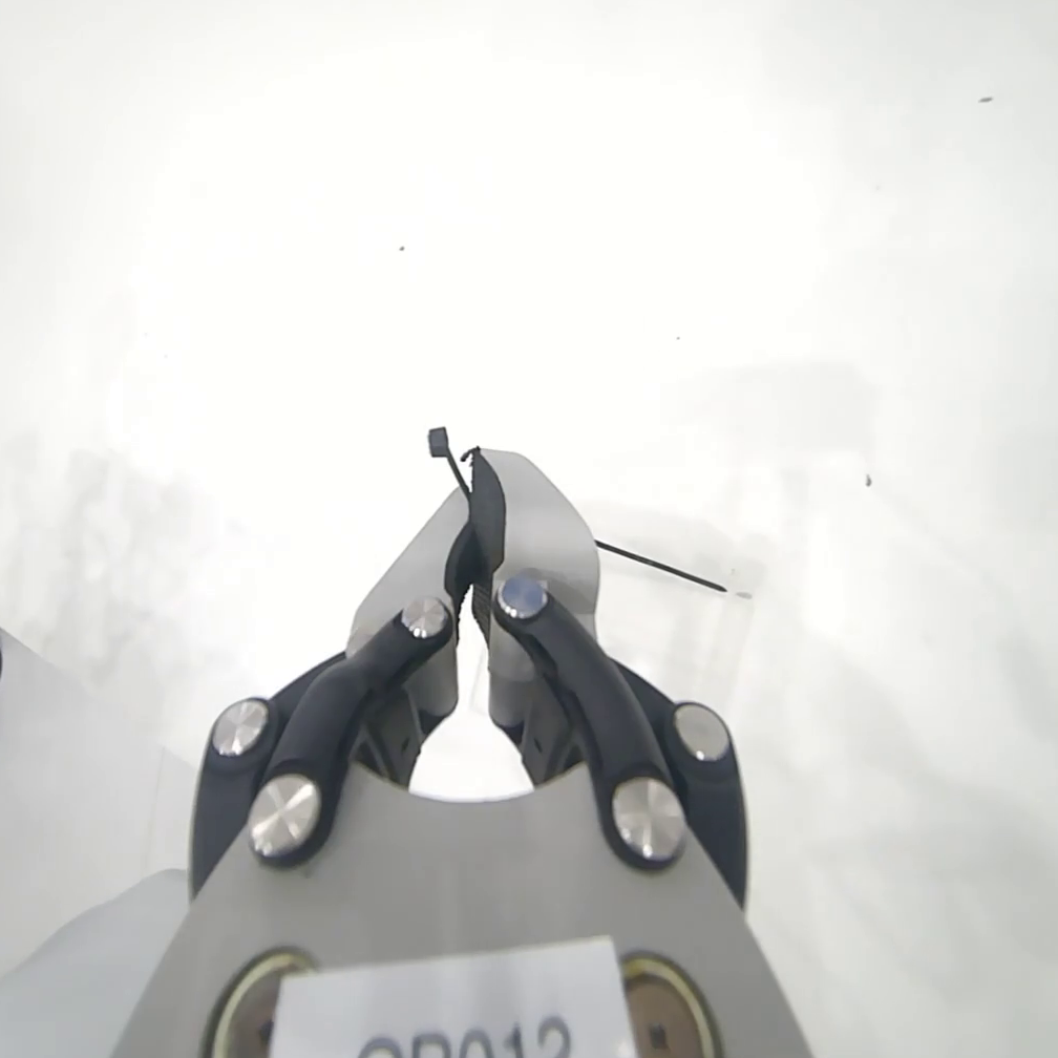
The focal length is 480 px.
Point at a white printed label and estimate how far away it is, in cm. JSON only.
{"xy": [547, 1008], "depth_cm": 4.4}
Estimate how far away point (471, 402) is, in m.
0.24
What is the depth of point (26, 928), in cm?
177.3
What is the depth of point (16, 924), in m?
1.80
